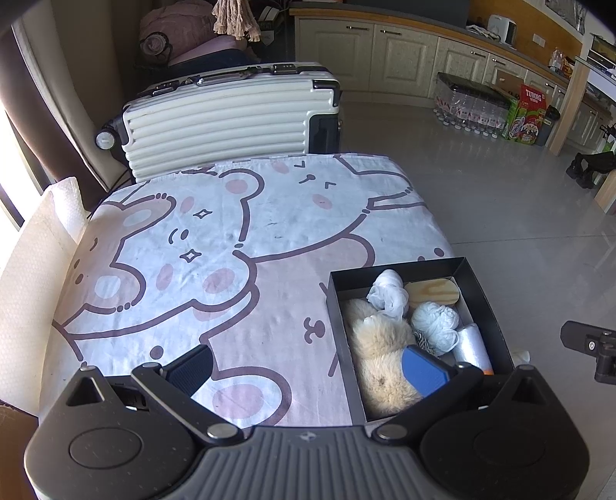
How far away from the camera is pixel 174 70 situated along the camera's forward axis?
554mm

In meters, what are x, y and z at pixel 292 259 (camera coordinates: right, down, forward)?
(-0.023, -0.032, 0.436)

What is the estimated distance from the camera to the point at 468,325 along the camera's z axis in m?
0.331

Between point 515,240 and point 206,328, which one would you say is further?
point 515,240

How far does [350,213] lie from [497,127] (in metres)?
1.324

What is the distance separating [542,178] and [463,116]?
0.506 meters

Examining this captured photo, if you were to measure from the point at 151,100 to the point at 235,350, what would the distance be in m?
0.534

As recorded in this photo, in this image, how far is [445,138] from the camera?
3.554ft

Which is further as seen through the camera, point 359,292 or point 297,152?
point 297,152

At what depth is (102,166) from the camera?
507 mm

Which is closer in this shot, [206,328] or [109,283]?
[206,328]

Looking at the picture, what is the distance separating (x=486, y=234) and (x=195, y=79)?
0.869m

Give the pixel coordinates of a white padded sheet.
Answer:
(34, 261)

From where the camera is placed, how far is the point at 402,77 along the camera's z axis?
3.739 feet

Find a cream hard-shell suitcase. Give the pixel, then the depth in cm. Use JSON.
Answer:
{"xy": [231, 119], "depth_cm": 50.8}

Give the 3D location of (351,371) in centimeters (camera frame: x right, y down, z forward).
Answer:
(4.5, 9.2, 27.8)

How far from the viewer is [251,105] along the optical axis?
0.493 metres

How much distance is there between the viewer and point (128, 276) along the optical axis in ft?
1.380

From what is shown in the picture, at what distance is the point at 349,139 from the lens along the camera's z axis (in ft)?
3.324
